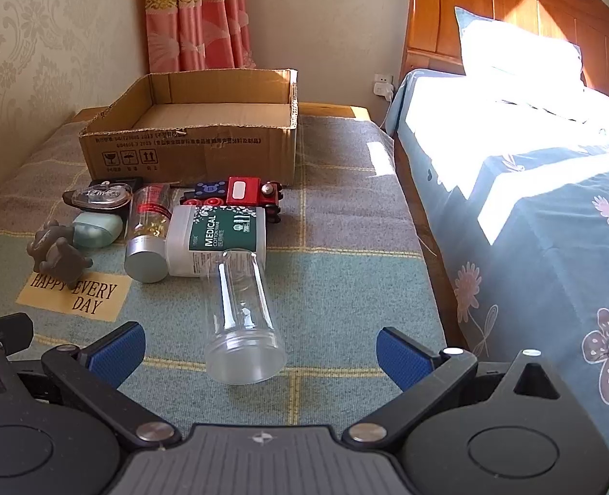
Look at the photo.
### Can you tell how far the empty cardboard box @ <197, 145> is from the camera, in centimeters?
36.8

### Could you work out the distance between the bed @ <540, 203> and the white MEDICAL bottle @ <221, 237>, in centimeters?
68.8

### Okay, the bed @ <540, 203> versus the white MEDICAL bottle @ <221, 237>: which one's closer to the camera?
white MEDICAL bottle

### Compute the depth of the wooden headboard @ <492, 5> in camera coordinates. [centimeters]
111.4

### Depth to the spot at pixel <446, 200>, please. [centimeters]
97.0

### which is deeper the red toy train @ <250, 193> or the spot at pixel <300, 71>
spot at pixel <300, 71>

